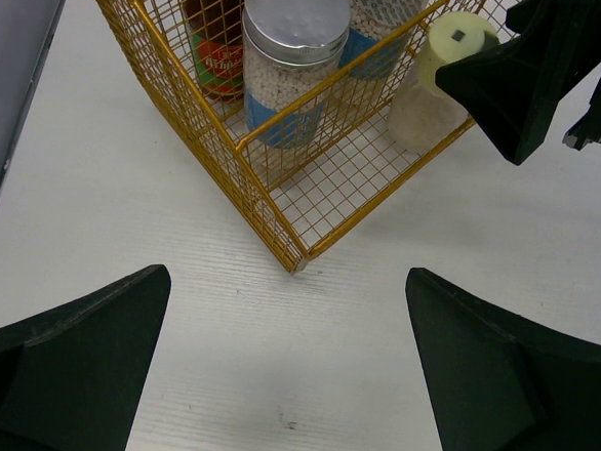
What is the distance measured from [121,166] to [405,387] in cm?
32.6

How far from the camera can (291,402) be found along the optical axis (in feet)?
1.097

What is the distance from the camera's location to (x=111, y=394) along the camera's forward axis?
106 millimetres

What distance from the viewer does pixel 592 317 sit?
37.2cm

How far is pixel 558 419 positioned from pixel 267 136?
23.8 cm

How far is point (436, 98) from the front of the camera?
0.289 metres

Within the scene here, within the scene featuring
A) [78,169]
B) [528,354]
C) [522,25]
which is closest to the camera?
[528,354]

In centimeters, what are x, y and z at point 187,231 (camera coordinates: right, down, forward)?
(-10.3, 0.5, 36.4)

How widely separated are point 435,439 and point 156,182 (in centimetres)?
33.5

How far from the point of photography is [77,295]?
34.2 centimetres

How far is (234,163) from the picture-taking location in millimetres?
247

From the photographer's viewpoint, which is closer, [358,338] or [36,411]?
[36,411]

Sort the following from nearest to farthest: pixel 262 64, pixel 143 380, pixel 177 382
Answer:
pixel 143 380 < pixel 262 64 < pixel 177 382

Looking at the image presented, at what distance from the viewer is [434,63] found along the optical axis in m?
0.266

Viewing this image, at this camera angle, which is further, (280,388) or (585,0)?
(280,388)

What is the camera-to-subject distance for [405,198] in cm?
38.8

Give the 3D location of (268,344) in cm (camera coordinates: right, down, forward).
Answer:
(-2.8, 10.3, 34.4)

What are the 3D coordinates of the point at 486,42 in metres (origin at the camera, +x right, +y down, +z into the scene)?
(0.123, -0.121, 0.262)

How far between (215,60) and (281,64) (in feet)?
0.357

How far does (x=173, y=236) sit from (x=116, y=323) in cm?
26.1

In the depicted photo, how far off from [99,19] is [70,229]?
0.735ft

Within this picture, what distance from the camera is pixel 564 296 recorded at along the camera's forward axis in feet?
1.230

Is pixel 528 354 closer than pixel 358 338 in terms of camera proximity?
Yes
